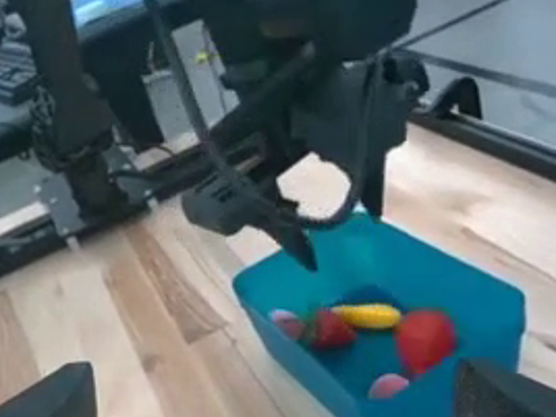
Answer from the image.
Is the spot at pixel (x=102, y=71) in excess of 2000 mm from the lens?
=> No.
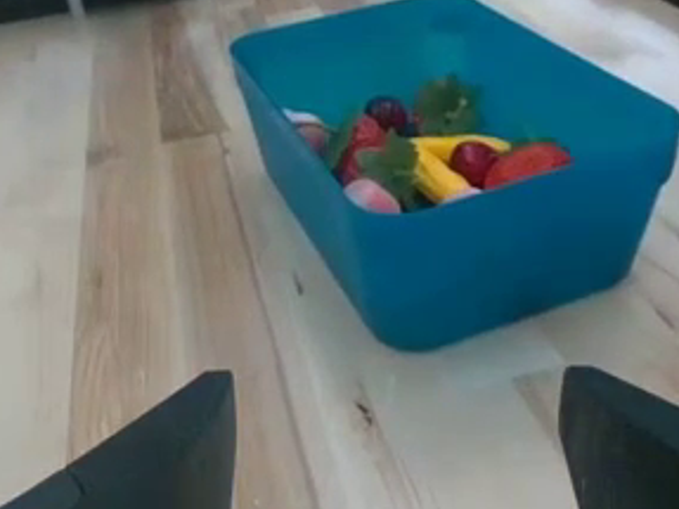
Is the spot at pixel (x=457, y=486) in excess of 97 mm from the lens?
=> Yes.
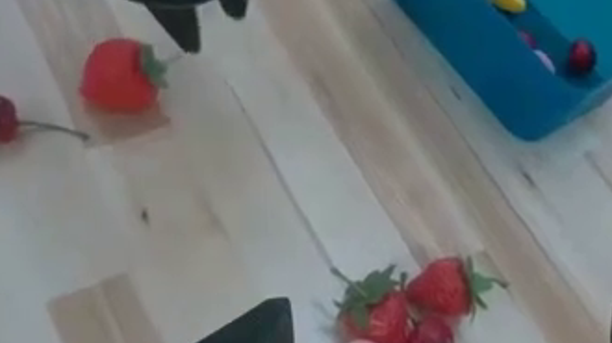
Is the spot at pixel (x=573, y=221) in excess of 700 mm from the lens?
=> No.
